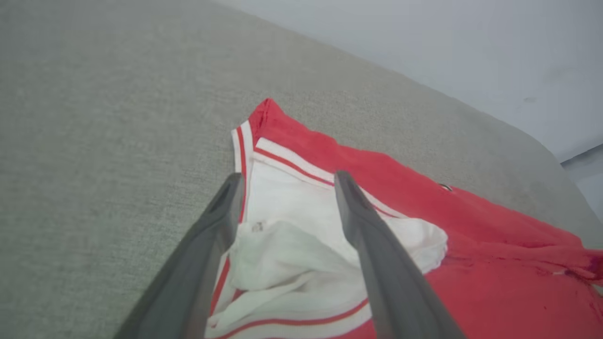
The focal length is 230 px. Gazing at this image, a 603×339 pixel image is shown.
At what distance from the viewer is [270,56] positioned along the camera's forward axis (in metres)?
0.274

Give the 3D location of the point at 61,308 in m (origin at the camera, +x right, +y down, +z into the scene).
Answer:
(-0.118, 0.072, 0.105)

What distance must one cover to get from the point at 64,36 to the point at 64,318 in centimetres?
22.5

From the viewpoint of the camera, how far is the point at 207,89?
20.8 cm

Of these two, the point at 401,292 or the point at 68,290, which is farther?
the point at 68,290

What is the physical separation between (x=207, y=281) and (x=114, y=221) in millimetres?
105

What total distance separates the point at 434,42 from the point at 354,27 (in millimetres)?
198

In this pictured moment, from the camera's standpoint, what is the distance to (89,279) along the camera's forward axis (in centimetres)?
11.4

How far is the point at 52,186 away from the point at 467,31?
0.730m

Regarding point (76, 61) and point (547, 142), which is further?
point (547, 142)

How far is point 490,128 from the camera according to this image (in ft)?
1.326

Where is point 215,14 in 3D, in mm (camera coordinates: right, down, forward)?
(-110, -193, 296)

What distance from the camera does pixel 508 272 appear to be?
0.728ft

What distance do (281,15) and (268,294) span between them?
21.42 inches

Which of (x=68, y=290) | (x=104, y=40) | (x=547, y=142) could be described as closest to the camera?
(x=68, y=290)

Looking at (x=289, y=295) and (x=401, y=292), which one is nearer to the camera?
(x=401, y=292)

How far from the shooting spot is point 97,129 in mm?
154

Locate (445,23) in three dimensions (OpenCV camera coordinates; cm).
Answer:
(32.6, -31.2, 50.4)

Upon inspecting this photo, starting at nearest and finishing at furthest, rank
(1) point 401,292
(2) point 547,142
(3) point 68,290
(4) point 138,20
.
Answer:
1. (1) point 401,292
2. (3) point 68,290
3. (4) point 138,20
4. (2) point 547,142

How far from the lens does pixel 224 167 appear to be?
17.3 cm

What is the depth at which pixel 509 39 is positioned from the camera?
0.526m

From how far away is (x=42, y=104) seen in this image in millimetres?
151

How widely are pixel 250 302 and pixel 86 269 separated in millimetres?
88
